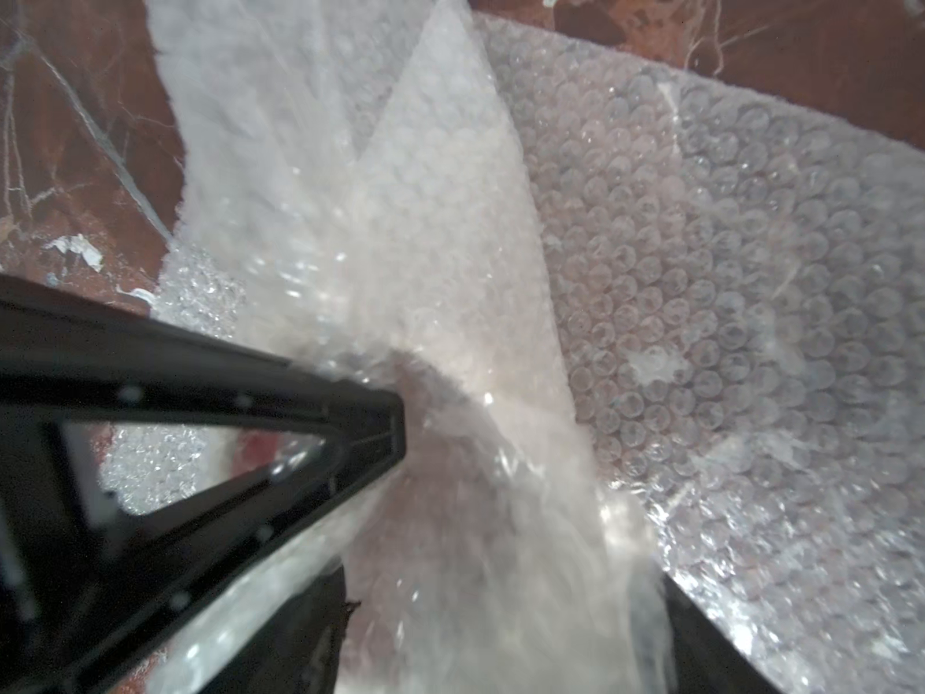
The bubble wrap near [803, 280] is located 144 millimeters from the end effector's fingertips.
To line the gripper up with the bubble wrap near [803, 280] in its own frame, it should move 115 millimeters to the right and 46 millimeters up.
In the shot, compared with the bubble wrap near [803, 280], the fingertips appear lower.
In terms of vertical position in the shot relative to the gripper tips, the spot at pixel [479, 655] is further down.
